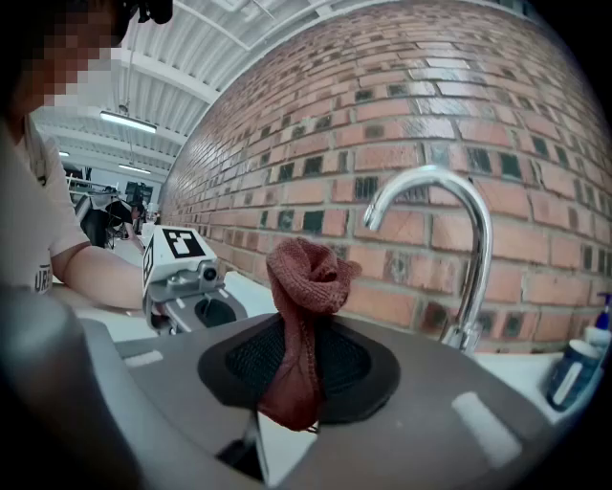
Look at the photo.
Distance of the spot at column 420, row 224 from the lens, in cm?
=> around 18.2 cm
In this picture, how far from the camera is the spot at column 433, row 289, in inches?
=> around 6.4 in
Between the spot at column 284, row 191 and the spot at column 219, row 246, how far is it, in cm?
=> around 35.0 cm
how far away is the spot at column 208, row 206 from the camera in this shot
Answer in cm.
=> around 61.1 cm
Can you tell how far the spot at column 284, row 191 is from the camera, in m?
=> around 0.336 m
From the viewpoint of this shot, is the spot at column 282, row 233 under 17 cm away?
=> no
